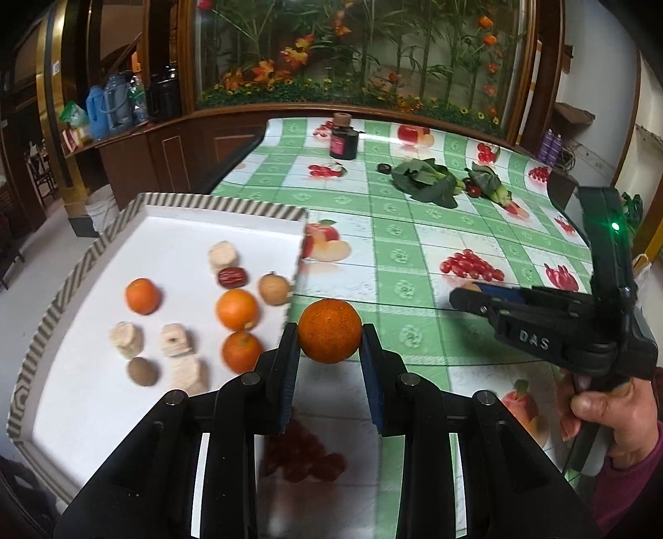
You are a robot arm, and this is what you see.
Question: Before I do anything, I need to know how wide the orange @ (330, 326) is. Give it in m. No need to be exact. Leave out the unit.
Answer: 0.03

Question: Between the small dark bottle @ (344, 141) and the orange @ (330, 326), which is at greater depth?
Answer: small dark bottle

